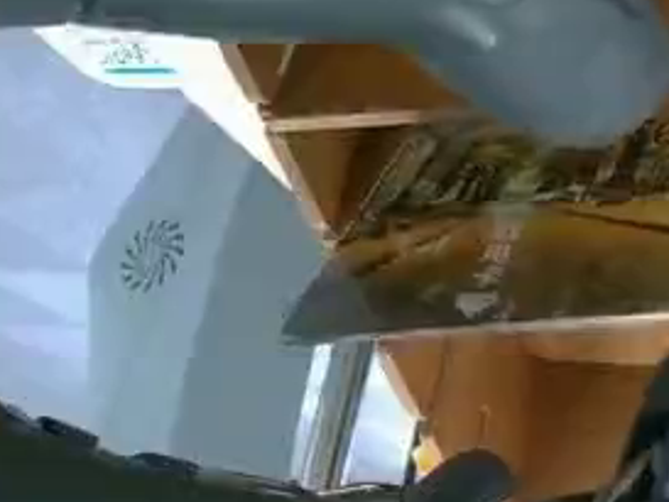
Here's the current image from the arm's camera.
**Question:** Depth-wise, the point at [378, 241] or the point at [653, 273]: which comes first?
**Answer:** The point at [653, 273].

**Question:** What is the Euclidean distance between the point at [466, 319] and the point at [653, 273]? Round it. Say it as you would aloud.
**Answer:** Two centimetres.

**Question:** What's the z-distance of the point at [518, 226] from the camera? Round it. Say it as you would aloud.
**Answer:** Twelve centimetres.

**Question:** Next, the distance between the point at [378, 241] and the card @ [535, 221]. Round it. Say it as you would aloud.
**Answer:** Two centimetres.

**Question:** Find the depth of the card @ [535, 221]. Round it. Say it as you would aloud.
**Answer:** Twelve centimetres.

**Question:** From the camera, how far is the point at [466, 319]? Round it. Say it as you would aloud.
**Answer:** Eleven centimetres.

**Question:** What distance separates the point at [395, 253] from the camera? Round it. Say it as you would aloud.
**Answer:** Twelve centimetres.

